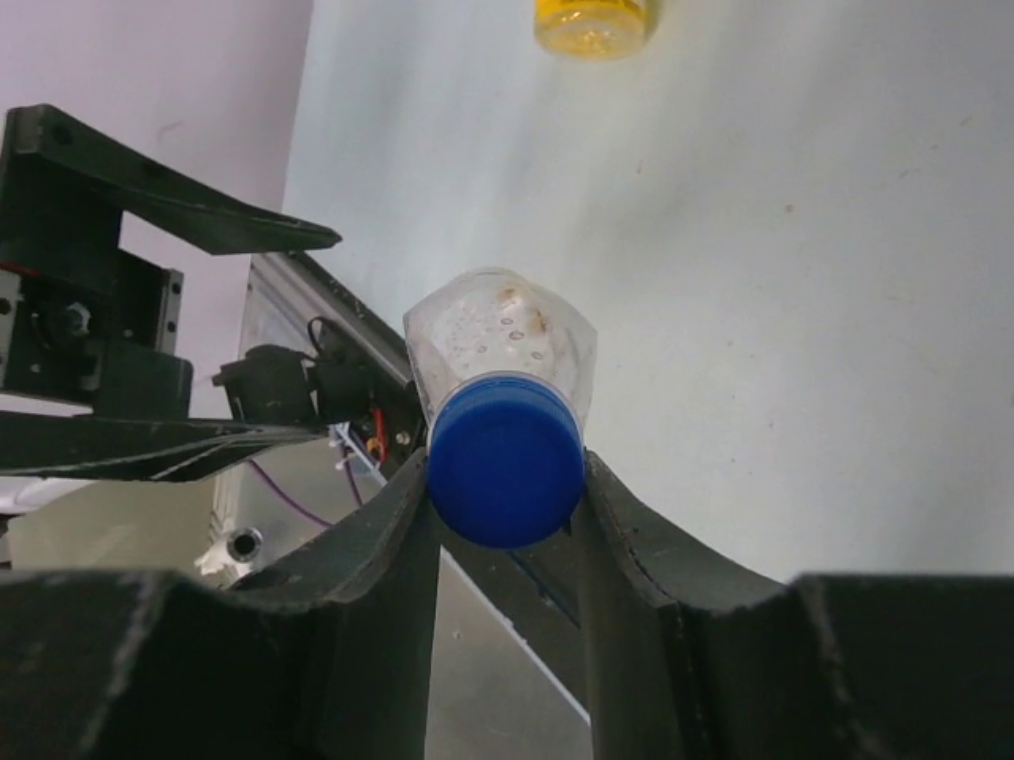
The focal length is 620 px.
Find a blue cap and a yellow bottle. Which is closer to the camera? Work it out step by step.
Blue cap: at (504, 444), depth ≈ 11.7 cm
Yellow bottle: at (572, 27), depth ≈ 37.0 cm
Depths: 11.7 < 37.0
Closer to the camera: blue cap
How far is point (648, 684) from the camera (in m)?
0.065
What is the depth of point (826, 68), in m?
0.327
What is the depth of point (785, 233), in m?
0.353
